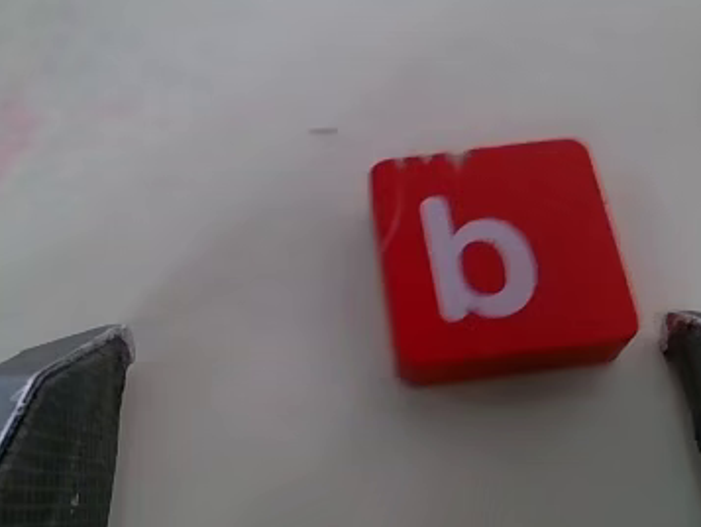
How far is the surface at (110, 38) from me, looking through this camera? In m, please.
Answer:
0.136 metres
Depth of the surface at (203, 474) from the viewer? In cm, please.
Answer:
9.7 centimetres
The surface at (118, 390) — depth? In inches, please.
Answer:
3.9 inches
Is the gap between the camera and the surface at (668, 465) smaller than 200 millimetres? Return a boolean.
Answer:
True
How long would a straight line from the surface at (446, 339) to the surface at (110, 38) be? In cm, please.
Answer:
8.3 centimetres
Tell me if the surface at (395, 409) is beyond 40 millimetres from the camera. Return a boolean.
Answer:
True
